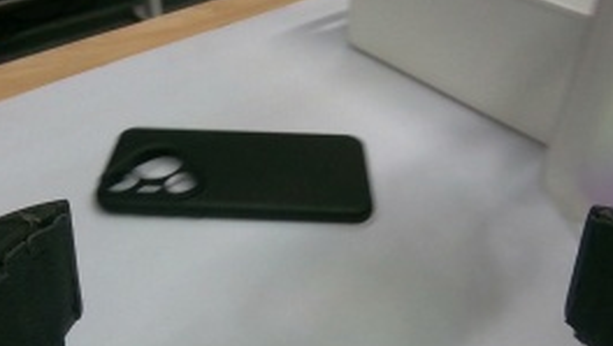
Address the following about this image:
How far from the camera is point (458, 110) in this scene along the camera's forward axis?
0.396 meters

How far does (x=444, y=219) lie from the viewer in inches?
11.94

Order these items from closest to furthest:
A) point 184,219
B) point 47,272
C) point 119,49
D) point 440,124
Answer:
point 47,272 → point 184,219 → point 440,124 → point 119,49

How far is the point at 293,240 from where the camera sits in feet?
0.927

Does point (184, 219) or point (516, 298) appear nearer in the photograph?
point (516, 298)

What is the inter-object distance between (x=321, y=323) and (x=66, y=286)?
0.578ft

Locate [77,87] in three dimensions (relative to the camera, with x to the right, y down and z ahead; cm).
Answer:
(-18.0, -6.8, 39.1)

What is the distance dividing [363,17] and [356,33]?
0.018m

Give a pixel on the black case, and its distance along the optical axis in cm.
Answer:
(249, 173), 30.9 cm

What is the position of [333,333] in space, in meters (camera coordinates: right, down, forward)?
(0.013, 0.077, 0.238)

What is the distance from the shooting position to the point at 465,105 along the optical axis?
40.2 cm

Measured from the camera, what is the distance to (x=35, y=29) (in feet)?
5.988

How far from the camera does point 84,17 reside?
191.4cm

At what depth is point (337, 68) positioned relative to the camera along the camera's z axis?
435mm

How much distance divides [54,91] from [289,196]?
218 mm

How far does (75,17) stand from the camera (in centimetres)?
190.8

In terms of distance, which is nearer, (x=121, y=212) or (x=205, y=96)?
(x=121, y=212)

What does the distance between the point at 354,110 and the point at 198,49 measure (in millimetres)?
156
